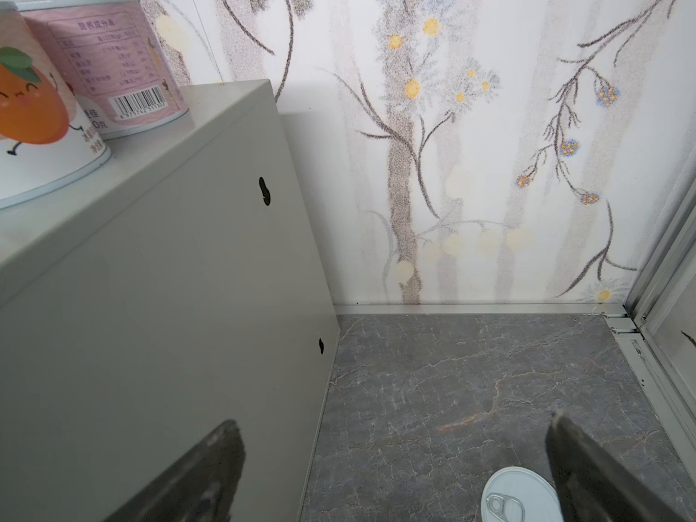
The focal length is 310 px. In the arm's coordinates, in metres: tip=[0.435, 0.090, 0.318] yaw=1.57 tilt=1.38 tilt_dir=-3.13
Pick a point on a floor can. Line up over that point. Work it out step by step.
Floor can: at (520, 505)
Spot straight below the gripper: below the picture
Offset right in the picture ~ 0.094 m
Offset up in the picture ~ 0.050 m
Picture right, in the arm's axes = (cos(yaw), sin(yaw)) = (cos(1.57), sin(1.57)) = (0.001, 1.000)
Picture up, in the arm's axes = (-sin(yaw), cos(yaw)) = (-1.000, 0.001)
Move = offset right * picture right + offset up * picture up = 0.094 * (0.001, 1.000) + 0.050 * (-1.000, 0.001) = (-0.050, 0.094) m
Goal = tip + move = (0.435, 0.090) + (-0.050, 0.094) = (0.385, 0.184) m
Length of the move = sqrt((-0.050)**2 + 0.094**2) = 0.106 m
Lined up before moving (within 0.02 m)? 0.106 >= 0.02, so no
